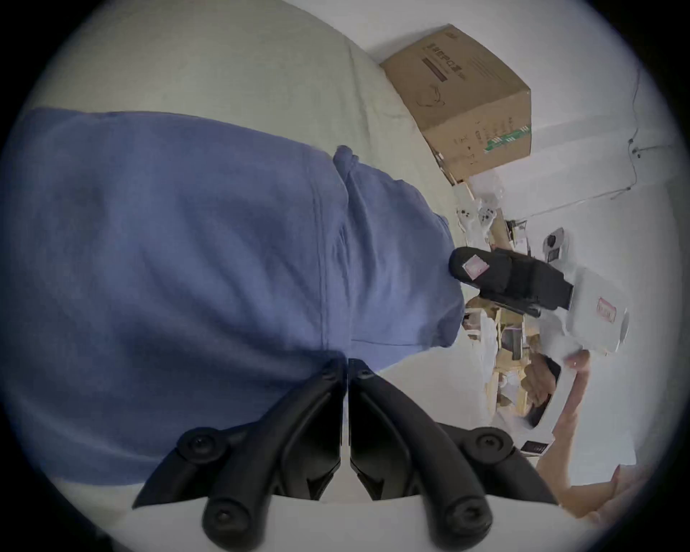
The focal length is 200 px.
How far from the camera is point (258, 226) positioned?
0.301 ft

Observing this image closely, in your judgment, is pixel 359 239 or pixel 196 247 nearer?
pixel 196 247

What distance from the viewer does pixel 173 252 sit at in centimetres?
6.7

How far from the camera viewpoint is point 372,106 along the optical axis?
11.01 inches

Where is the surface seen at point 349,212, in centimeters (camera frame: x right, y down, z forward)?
(0.3, -4.3, 13.2)

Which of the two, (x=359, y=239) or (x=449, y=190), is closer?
(x=359, y=239)

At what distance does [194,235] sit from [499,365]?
1407 mm

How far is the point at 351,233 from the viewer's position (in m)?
0.13

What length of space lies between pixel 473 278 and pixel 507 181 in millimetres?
2470

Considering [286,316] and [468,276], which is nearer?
[286,316]

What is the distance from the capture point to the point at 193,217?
0.07m

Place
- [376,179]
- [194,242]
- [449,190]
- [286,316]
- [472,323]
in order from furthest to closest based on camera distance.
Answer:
[472,323] → [449,190] → [376,179] → [286,316] → [194,242]

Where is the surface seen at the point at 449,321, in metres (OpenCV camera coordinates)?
(0.100, 0.043, 0.178)

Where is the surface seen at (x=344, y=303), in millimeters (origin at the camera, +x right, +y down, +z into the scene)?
(0, 15, 116)

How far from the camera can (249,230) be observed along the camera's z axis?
3.50 inches

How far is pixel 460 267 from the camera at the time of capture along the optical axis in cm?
17.5

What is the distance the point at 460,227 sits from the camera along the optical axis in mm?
588

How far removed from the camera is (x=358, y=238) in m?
0.13

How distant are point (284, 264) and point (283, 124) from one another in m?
0.12

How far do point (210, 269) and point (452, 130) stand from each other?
2.921 ft

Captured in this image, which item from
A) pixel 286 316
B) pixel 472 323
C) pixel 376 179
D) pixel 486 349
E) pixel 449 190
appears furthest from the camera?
pixel 472 323

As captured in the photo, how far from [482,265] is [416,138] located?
49.7cm

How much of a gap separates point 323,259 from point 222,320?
2.37 inches
